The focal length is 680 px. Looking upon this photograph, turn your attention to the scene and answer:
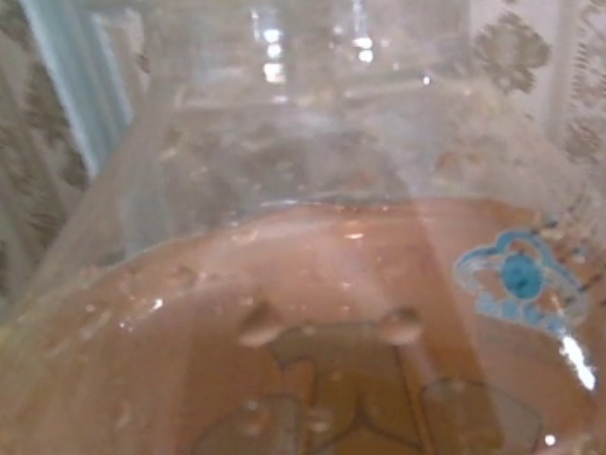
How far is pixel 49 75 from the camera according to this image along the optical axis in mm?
588

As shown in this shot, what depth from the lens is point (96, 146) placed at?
0.640 metres

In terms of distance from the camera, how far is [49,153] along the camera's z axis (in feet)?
1.931

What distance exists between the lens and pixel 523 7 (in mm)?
516

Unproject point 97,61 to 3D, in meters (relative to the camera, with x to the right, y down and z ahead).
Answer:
(-0.175, -0.142, 0.604)

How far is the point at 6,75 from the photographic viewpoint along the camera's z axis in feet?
1.759

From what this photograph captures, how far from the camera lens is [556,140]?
57.8cm

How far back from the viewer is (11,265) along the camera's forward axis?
0.541 meters

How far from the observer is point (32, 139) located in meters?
0.566

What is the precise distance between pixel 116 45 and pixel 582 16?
38.7 cm

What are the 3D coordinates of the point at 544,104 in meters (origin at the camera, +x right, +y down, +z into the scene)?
(0.204, -0.104, 0.560)

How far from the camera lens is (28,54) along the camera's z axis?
561mm

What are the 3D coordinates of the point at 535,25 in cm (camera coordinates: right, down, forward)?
(18.3, -15.8, 52.2)
